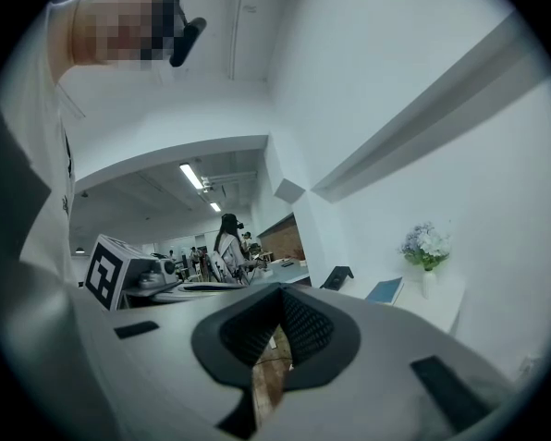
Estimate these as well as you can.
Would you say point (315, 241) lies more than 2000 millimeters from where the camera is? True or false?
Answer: false
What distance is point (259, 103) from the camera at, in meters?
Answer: 1.235 meters
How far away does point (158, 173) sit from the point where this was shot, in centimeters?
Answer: 259.4 centimeters
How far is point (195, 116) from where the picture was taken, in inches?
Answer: 41.3 inches
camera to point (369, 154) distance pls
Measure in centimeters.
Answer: 62.0 centimeters
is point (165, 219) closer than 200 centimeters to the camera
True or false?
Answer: false
